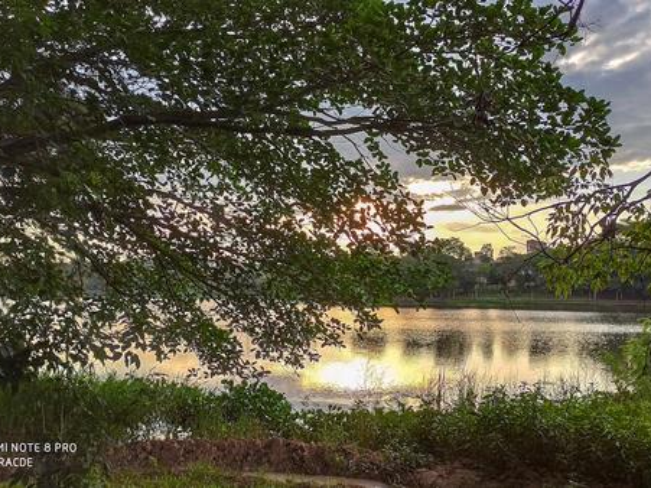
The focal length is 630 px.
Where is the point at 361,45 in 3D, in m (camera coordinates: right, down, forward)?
(0.25, -1.38, 4.39)

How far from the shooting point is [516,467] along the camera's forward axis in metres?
7.95

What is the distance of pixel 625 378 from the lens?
41.0ft

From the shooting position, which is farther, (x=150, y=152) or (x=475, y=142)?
(x=150, y=152)

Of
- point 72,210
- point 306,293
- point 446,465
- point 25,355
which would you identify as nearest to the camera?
point 25,355

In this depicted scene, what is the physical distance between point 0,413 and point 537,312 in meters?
58.1

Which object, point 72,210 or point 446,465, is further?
point 446,465

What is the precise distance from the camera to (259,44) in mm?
4694

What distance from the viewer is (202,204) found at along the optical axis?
6.34 meters

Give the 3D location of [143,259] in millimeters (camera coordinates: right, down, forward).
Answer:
(-1722, 144, 6106)

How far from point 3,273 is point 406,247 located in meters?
3.15

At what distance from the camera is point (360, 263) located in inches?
217

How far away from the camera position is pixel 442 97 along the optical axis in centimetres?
432

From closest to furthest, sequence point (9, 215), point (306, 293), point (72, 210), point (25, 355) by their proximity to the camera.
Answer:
point (25, 355), point (72, 210), point (9, 215), point (306, 293)

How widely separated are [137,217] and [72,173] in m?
2.35

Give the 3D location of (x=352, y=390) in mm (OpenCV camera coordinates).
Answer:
(642, 3406, 14744)

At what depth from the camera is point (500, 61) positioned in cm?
430

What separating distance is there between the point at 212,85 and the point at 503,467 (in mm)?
6100

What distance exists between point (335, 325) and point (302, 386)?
31.7 feet

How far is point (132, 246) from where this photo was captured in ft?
19.4

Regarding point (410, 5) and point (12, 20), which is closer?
point (12, 20)

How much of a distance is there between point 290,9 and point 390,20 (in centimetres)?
83

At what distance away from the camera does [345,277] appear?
547 cm
